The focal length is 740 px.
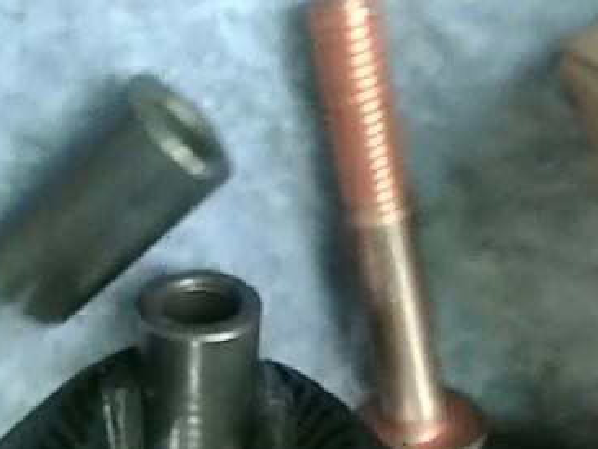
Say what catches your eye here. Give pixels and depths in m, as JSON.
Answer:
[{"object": "copper bolt", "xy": [377, 236], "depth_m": 0.100}]

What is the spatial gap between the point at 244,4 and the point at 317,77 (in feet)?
0.04

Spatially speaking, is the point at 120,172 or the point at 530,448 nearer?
the point at 120,172

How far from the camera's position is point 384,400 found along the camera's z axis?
0.12m

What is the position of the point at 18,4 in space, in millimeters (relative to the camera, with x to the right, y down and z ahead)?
(-35, -28, 92)

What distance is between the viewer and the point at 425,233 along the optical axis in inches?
4.32

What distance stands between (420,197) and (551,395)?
44 mm

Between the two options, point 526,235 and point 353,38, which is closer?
point 353,38

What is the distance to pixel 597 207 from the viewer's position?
109mm

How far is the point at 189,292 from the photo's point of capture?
10.9 cm

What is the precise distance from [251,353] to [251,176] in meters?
0.03

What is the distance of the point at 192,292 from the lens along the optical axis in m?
0.11

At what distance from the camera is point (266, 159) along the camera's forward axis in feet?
0.34

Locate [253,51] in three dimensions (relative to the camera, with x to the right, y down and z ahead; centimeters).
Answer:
(-0.6, -2.2, 9.6)

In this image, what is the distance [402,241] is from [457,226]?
1.3 cm

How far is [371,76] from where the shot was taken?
0.09 m

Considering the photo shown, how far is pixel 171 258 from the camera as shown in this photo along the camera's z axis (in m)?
0.11
